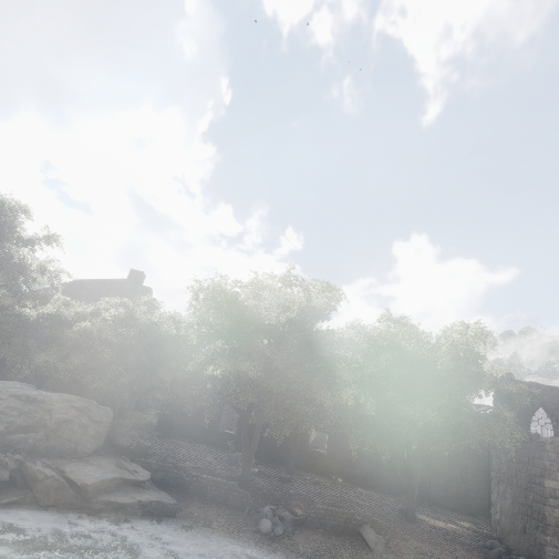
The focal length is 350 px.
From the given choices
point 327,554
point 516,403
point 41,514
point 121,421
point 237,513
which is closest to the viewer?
point 41,514

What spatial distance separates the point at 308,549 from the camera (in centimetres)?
1397

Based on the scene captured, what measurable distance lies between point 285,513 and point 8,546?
33.9 ft

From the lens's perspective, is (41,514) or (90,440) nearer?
(41,514)

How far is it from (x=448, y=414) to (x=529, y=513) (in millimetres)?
5993

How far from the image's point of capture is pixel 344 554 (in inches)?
555

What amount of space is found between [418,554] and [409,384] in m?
7.84

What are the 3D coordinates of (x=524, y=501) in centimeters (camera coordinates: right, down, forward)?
(1321, 1208, 1756)

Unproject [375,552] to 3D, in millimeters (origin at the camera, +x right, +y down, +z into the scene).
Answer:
(4256, 12083, 14583)

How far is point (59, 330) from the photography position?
767 inches

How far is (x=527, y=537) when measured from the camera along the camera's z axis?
16763mm

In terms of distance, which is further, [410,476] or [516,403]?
[410,476]

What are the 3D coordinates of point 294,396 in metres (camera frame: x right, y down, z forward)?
(0.88, 6.32, 18.33)

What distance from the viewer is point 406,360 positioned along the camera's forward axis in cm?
2029

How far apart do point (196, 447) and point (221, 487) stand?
11437 millimetres

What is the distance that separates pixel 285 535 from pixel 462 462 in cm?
2157

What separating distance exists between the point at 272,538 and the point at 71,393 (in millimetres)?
26063

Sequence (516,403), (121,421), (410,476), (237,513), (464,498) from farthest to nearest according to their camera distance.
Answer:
(464,498)
(410,476)
(516,403)
(121,421)
(237,513)

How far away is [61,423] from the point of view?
51.6 feet

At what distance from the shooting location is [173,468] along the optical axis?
17.1 metres

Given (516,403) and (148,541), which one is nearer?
(148,541)

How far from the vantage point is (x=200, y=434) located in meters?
31.7

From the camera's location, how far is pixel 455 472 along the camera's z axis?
28508mm
